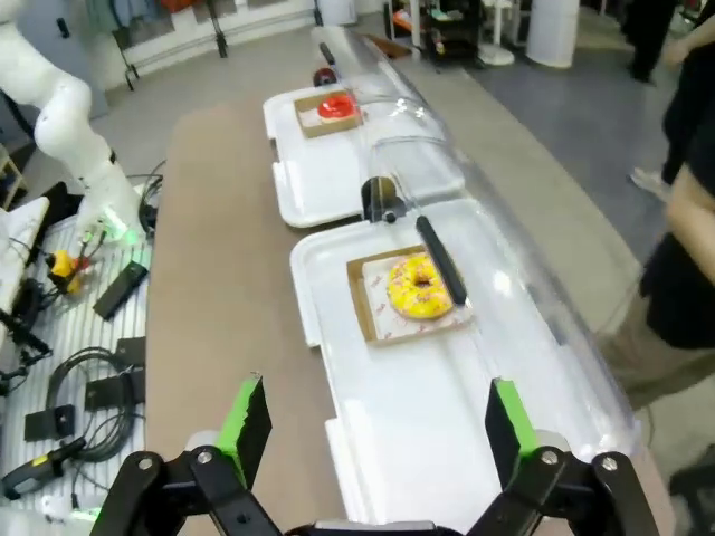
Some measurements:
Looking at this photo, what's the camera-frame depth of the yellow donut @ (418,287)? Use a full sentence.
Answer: The distance from the camera to the yellow donut @ (418,287) is 505 millimetres.
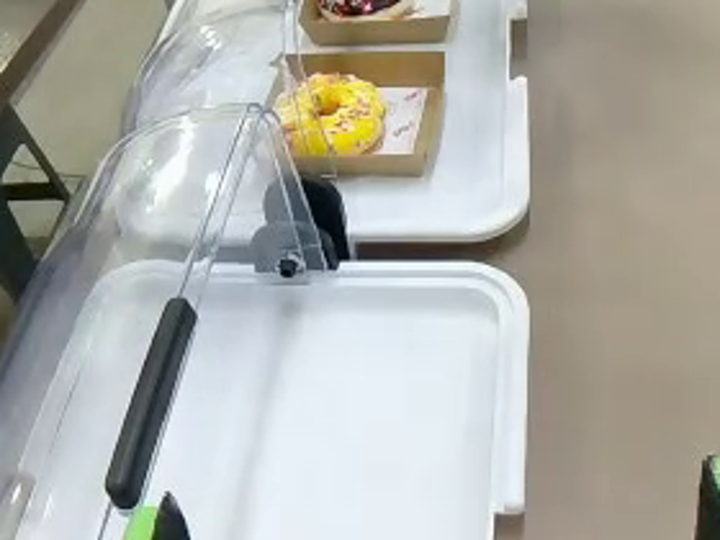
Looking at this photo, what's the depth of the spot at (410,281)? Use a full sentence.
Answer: The distance from the camera to the spot at (410,281) is 609 millimetres.
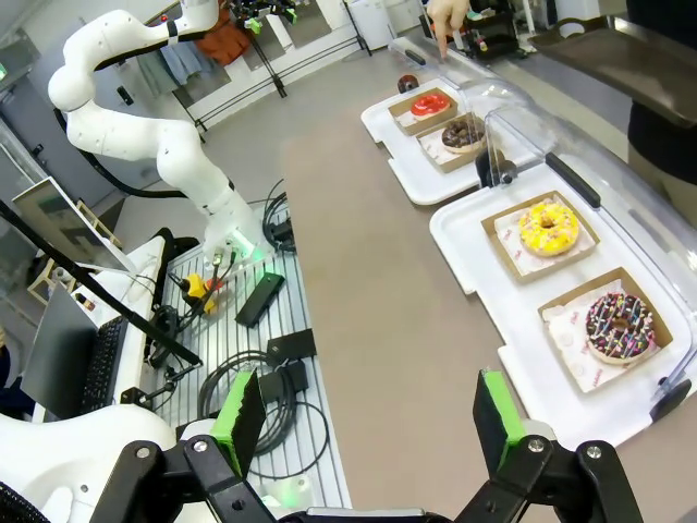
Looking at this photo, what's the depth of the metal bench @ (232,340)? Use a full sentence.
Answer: The distance from the camera to the metal bench @ (232,340) is 906 millimetres.
